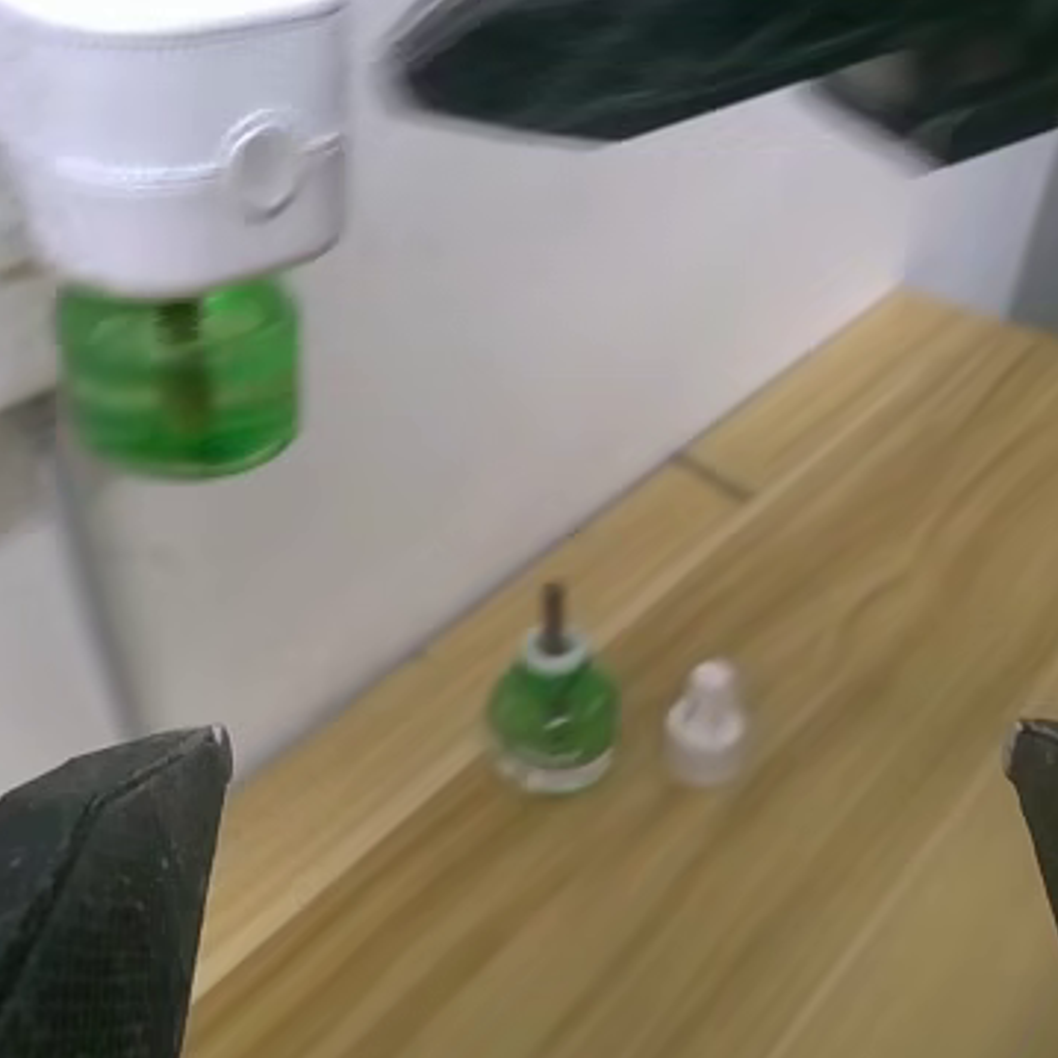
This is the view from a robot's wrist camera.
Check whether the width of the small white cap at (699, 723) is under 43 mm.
yes
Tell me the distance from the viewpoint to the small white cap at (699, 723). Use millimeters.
384 mm
